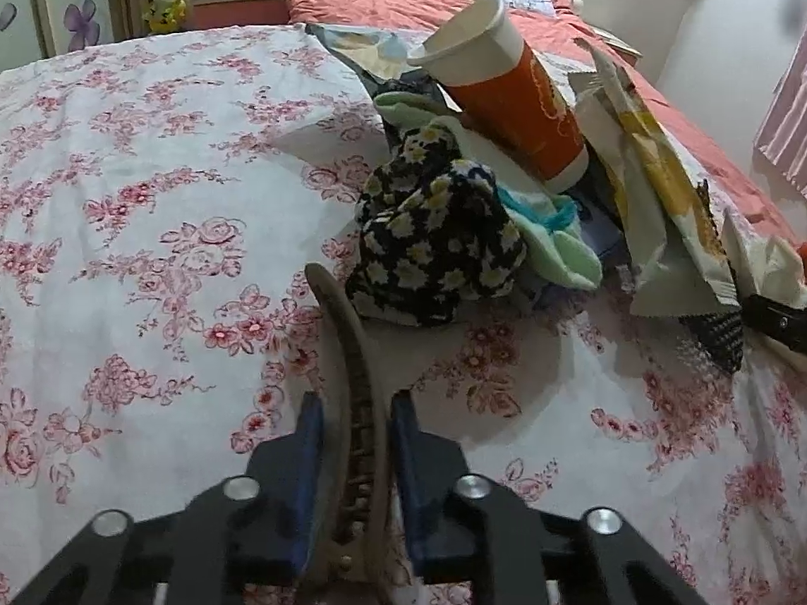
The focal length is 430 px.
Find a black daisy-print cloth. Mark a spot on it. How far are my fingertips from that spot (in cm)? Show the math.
Where the fingertips would meet: at (357, 416), depth ≈ 13.1 cm
Black daisy-print cloth: at (439, 242), depth ≈ 12.5 cm
Ahead = object depth - fingertip depth = 12.5 - 13.1 = -0.6 cm
Right of the fingertips ≈ 2.4 cm
Down from the fingertips ≈ -5.3 cm
Total distance = √(ahead² + right² + down²) = √((-0.6)² + 2.4² + (-5.3)²) = 5.8 cm
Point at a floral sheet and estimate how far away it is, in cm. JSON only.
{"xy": [56, 309], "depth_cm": 14.1}
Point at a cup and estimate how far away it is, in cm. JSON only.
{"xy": [479, 57], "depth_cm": 12.9}
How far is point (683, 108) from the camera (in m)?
2.140
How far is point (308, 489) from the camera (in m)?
0.081
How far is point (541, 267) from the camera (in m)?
0.130
